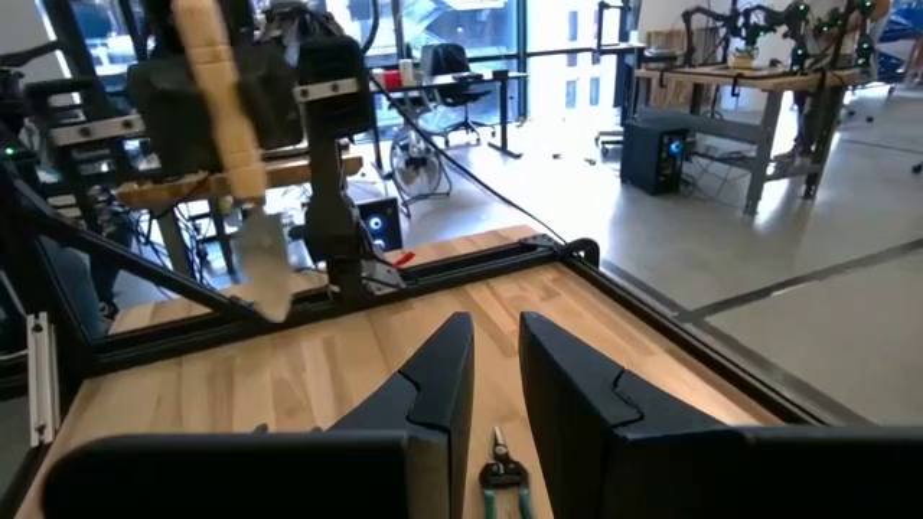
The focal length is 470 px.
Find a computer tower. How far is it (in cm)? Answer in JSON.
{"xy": [655, 137], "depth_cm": 334.8}
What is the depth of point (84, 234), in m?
0.549
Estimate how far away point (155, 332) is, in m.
0.664
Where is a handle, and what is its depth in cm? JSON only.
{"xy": [225, 100], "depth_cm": 24.5}
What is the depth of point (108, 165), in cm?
28.4
